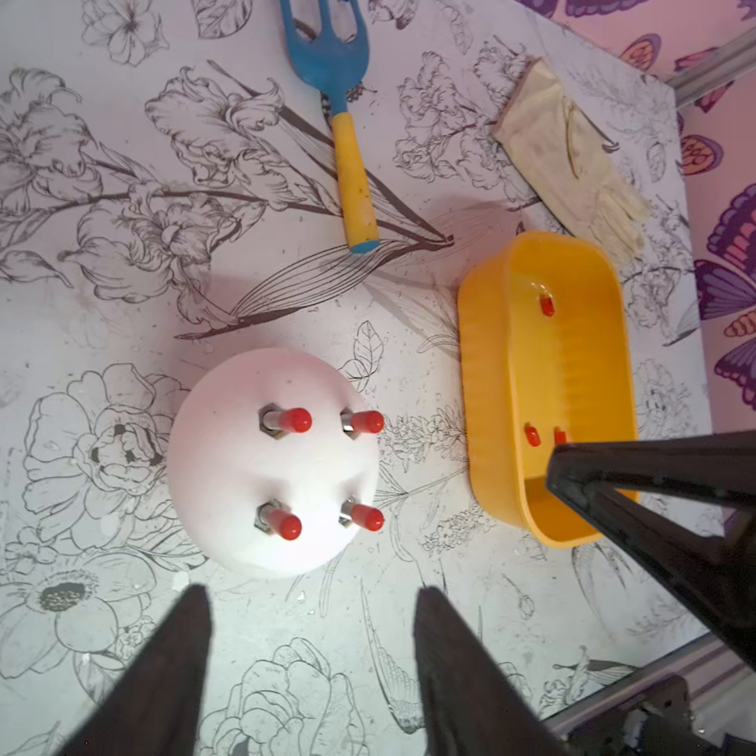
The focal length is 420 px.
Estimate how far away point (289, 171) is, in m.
0.34
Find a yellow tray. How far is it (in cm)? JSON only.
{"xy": [544, 366], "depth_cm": 44.2}
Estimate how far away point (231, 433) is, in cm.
19.3
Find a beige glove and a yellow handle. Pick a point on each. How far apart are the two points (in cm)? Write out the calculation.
Beige glove: pixel (547, 135), depth ~ 47.8 cm
Yellow handle: pixel (350, 169), depth ~ 33.6 cm
Gap in the image plane ~ 25.5 cm
Depth gap = 47.8 - 33.6 = 14.2 cm
Distance = sqrt(gap in the image plane**2 + depth gap**2) = sqrt(25.5**2 + 14.2**2) = 29.2 cm
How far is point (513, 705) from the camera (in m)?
0.06
